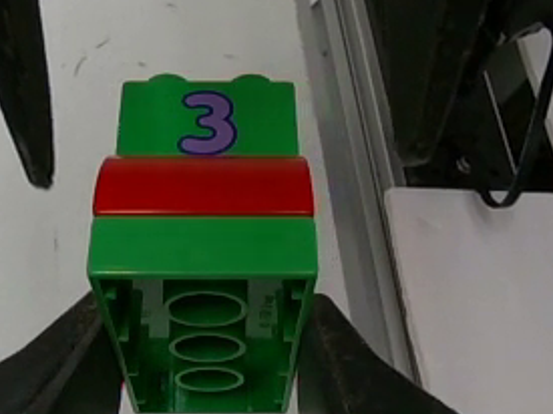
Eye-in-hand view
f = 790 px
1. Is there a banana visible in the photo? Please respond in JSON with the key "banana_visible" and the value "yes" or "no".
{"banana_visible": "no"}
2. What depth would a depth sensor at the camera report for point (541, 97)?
45.9 centimetres
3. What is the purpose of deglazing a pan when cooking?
Deglazing uses liquid to loosen the browned bits from the pan so that their flavour can enrich a sauce.
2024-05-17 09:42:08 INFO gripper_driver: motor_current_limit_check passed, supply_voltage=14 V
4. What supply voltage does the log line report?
14 V
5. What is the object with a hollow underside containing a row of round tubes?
It is a green toy building brick.
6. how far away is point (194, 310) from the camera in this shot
12.3 centimetres
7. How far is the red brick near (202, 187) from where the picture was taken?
11.7 centimetres
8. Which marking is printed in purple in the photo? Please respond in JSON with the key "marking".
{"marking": "the numeral 3"}
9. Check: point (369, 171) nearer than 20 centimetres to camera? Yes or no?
no
